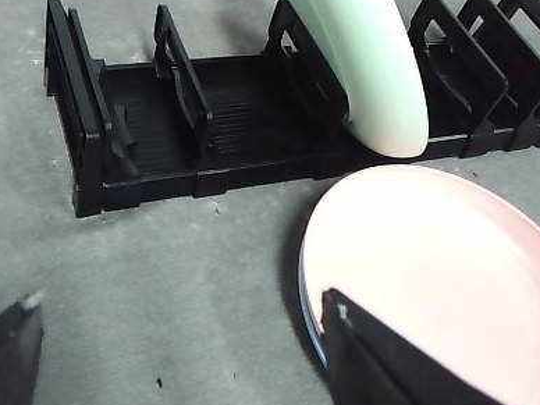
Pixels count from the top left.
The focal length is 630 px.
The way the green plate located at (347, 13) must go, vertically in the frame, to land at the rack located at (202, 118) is down.
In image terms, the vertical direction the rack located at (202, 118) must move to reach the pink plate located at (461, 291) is down.
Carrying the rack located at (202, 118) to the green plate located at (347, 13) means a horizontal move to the right in the frame.
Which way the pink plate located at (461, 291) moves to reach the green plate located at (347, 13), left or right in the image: left.
